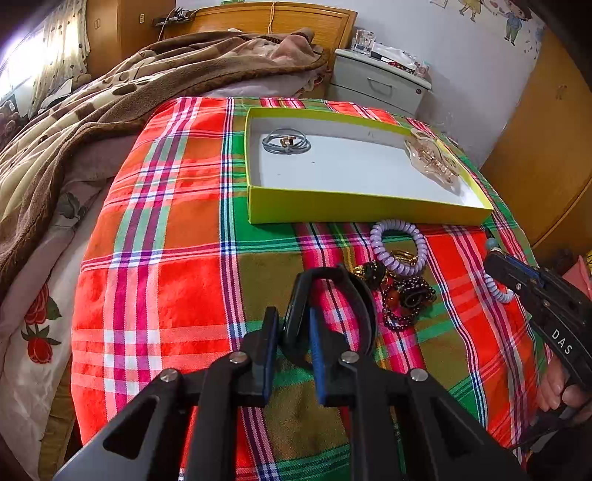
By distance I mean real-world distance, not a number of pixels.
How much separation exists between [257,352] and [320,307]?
61mm

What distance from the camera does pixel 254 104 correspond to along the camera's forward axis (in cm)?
28.5

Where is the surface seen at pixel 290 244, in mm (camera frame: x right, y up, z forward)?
(-2, 7, 155)

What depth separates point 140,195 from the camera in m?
0.16

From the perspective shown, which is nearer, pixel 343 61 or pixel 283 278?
pixel 283 278

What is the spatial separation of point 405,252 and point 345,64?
34.92 inches

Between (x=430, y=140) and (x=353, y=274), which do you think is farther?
(x=430, y=140)

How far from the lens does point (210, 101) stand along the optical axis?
10.73 inches

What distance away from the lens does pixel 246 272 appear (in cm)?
13.6

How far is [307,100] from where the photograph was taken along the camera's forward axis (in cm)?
31.6

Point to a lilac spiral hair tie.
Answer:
(394,224)

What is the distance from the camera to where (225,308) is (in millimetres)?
123

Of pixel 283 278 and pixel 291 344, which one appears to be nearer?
pixel 291 344

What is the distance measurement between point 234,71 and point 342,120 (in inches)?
15.47

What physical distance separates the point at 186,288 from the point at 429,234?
0.671ft

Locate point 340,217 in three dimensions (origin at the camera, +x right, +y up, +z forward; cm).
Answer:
(3.5, 2.8, 16.3)

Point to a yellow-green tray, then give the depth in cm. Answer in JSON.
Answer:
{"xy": [370, 214], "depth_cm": 16.4}

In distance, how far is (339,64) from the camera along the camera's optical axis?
0.65m

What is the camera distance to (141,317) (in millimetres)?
111

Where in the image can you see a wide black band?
(365, 307)
